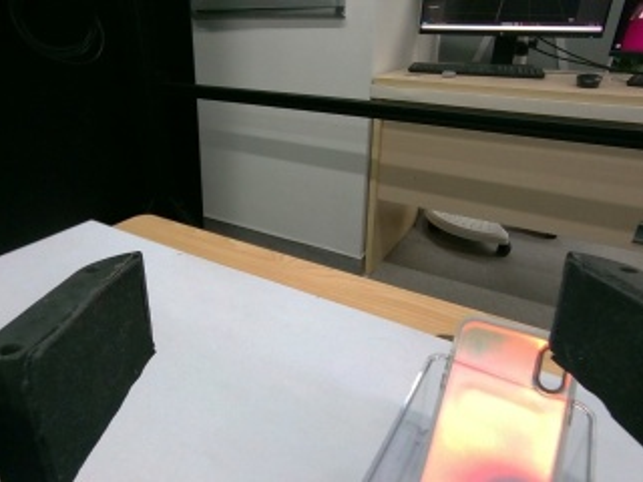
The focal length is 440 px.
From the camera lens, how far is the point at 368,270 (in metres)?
1.76

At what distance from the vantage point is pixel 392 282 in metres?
1.72

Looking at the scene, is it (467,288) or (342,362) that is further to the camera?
(467,288)

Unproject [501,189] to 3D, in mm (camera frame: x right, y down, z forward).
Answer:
(563, -161, 1379)

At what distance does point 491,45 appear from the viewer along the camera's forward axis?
74.48 inches

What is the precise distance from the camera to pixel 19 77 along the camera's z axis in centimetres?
127.1

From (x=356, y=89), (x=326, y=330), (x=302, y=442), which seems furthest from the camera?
(x=356, y=89)

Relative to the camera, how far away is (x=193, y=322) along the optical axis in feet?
1.47

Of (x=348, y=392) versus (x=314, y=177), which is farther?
(x=314, y=177)

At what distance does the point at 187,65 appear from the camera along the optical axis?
4.915 ft

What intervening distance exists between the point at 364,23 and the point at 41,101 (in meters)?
1.04

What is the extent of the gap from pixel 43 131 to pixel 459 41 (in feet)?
5.61

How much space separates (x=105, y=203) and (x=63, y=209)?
0.522ft

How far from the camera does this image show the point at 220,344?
417 mm

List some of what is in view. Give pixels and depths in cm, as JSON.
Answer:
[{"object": "wooden desk", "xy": [547, 149], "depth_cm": 126.7}, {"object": "phone", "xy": [495, 412], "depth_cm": 26.9}]

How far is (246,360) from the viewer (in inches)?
15.70

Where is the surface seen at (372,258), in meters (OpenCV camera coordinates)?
(0.202, 0.068, 1.736)

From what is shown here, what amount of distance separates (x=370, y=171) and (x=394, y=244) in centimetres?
51.7
